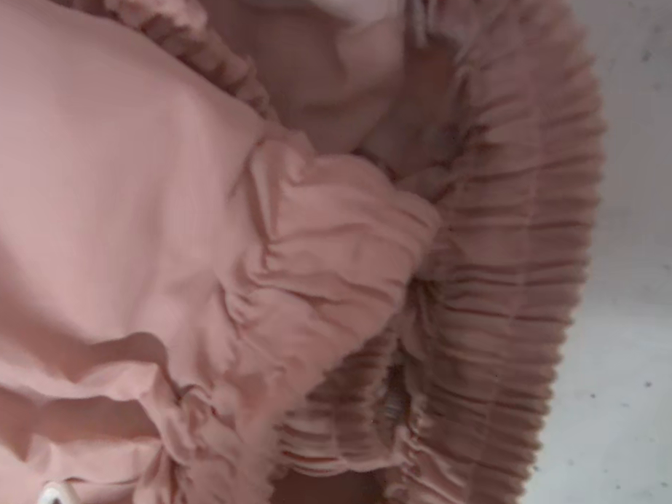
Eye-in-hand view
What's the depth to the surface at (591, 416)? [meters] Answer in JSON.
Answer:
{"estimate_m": 0.162}
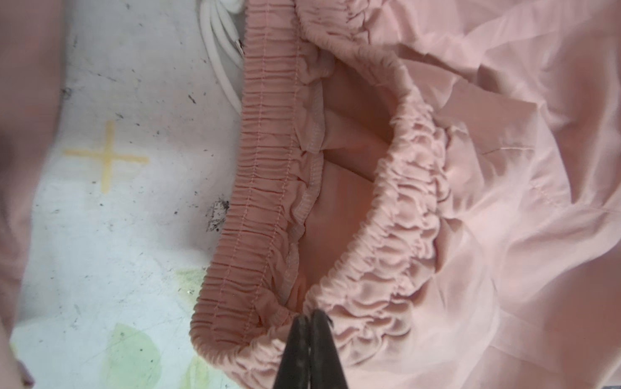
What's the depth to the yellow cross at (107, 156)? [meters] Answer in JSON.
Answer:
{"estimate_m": 0.134}
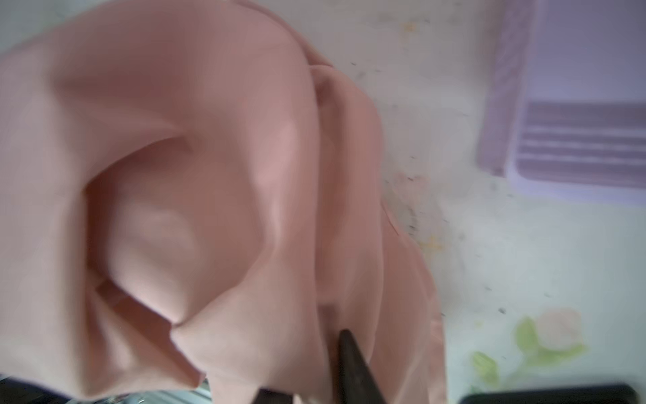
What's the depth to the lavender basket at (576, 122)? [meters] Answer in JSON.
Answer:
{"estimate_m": 0.200}
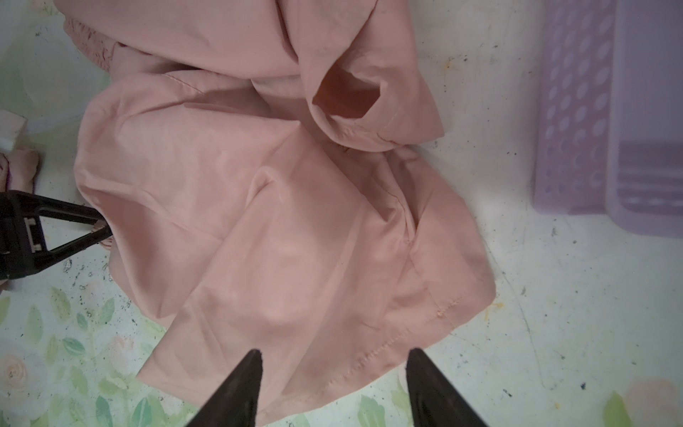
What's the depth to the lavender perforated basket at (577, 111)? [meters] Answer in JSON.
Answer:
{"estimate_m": 0.165}
